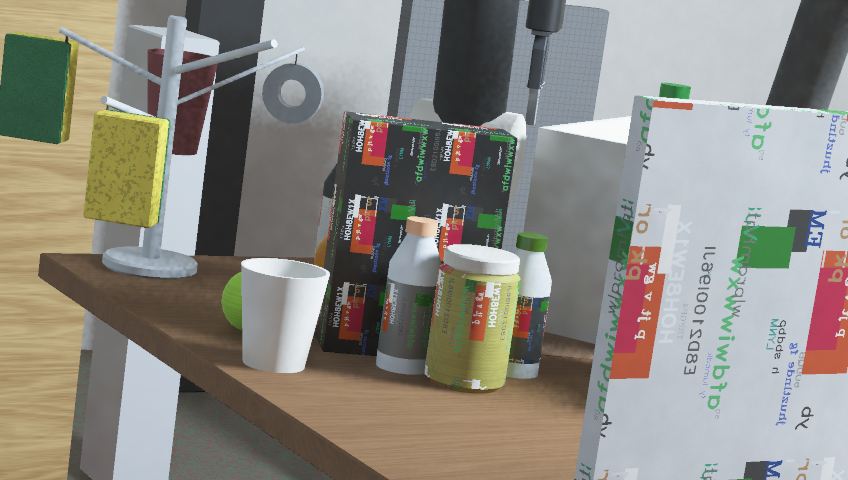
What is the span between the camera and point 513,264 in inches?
70.53

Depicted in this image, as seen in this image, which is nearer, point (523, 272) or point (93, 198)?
point (523, 272)

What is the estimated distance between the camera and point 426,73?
3.80 m

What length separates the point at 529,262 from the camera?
73.64 inches

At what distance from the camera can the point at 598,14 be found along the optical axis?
398.6 centimetres

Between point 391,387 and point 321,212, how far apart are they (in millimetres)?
487

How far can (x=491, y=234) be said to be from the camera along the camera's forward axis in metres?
1.89

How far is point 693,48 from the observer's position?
17.744 feet

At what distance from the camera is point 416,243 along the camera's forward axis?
1.83m

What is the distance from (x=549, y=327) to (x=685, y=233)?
84.7 centimetres

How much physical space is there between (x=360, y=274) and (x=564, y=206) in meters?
0.30

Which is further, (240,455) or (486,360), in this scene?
(240,455)

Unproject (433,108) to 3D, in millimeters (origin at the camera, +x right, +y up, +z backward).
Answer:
(10, 142, -2069)

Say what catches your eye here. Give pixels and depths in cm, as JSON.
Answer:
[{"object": "jar", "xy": [473, 319], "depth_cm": 178.3}, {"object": "sponge", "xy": [126, 168], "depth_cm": 197.8}]

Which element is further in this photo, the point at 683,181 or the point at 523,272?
the point at 523,272

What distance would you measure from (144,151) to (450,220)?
13.21 inches

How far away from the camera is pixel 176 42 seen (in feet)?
6.86

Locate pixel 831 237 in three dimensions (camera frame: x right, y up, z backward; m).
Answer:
(0.282, 0.002, -1.327)
